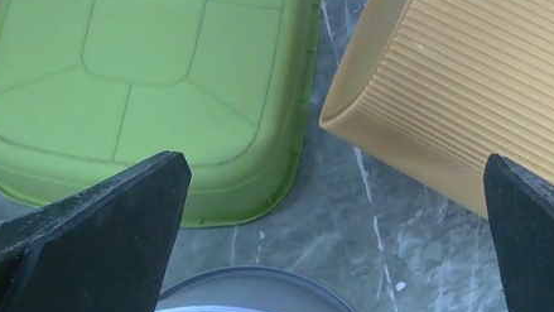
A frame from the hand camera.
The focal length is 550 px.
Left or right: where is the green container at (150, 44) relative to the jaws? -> left
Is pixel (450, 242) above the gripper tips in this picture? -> no
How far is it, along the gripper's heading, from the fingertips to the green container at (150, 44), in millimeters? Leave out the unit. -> 227
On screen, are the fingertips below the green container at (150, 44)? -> yes
